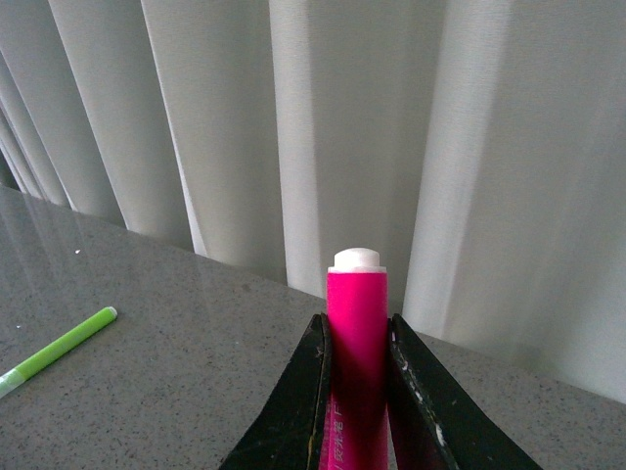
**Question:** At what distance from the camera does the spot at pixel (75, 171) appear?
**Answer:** 57.7cm

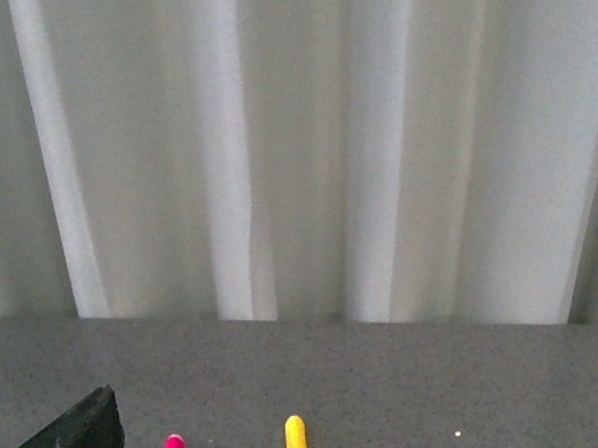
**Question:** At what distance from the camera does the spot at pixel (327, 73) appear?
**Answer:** 56.5cm

